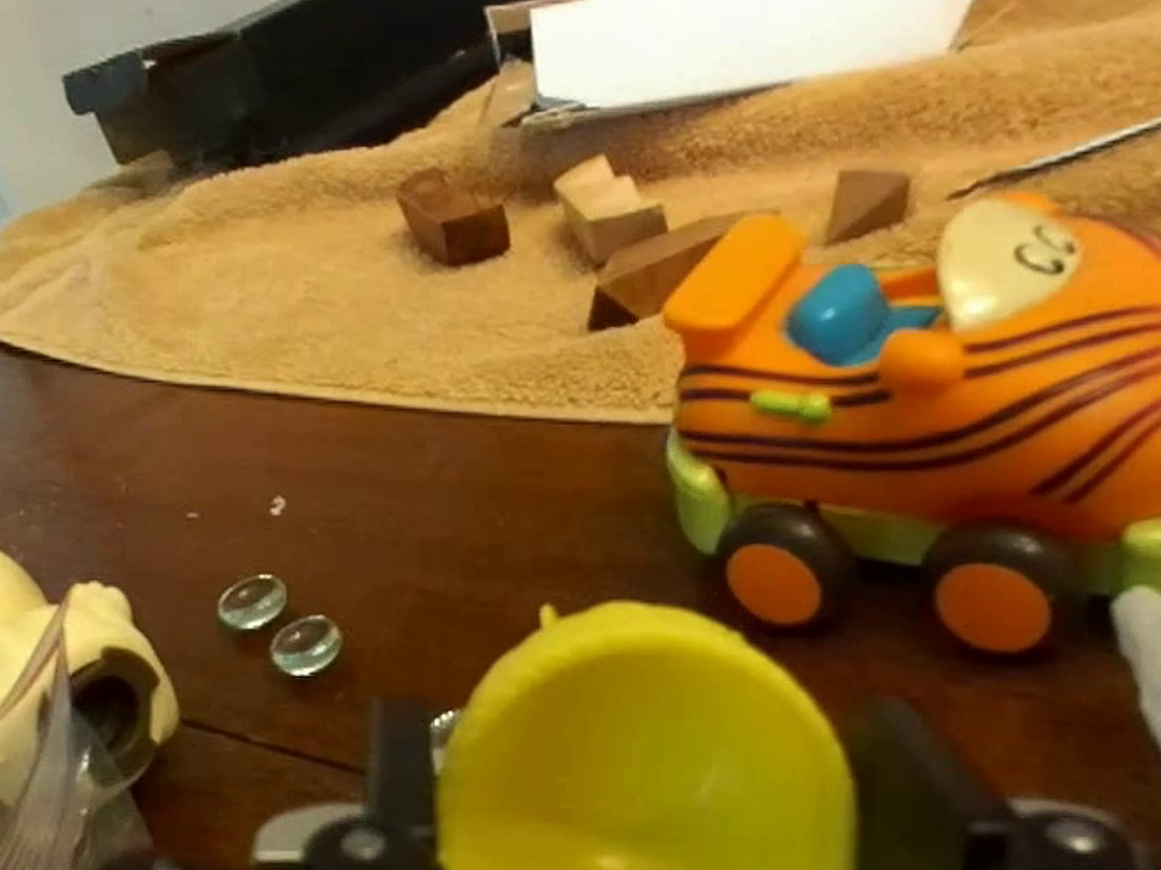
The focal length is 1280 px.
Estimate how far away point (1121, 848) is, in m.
0.123
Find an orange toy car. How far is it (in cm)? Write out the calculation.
Position in the image: (999, 416)
Opposite edges: (980, 202), (986, 651)
Size in pixels = √((986 - 980)² + (651 - 202)²) = 449 px
Actual size ≈ 8.8 cm
Depth = focal length · actual size / size in pixels = 1280 · 8.8 / 449 = 25.1 cm
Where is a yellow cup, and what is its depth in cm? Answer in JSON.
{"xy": [641, 788], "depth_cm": 16.5}
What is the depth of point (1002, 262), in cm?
24.2
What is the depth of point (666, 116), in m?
0.501
